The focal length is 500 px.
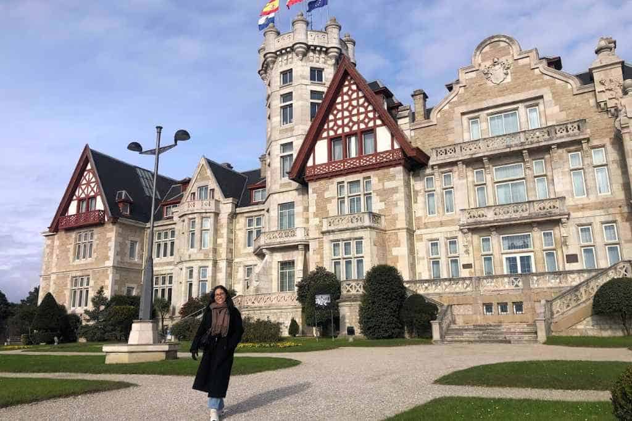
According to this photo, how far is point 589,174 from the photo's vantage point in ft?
87.4

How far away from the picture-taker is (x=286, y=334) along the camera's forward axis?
3012cm

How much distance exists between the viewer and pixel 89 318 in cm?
4056

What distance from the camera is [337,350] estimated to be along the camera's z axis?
1959cm

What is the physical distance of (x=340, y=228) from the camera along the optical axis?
30047mm

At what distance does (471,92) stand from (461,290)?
12.9 metres

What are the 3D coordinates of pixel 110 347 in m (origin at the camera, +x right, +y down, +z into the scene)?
(-6.35, 4.26, 15.45)

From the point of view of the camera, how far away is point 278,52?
3803cm

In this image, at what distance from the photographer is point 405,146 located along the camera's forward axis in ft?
99.2

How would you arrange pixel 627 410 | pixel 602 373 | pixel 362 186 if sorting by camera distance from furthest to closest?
pixel 362 186, pixel 602 373, pixel 627 410

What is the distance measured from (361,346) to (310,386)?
11210 mm

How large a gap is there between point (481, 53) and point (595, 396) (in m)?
26.3

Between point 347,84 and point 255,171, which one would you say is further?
point 255,171

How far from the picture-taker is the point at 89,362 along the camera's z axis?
52.4ft

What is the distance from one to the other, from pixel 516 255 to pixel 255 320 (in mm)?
15135

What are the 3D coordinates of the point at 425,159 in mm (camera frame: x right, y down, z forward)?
(6806, -3183, 31016)

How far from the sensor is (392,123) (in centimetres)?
3088

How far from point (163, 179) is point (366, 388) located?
46.1 metres

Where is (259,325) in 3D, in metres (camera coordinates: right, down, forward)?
(-2.92, 5.94, 25.83)

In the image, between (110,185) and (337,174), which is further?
(110,185)

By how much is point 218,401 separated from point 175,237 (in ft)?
122

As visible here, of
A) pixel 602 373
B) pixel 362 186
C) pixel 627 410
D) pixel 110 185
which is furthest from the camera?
pixel 110 185

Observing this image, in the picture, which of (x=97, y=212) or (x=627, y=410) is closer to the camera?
(x=627, y=410)
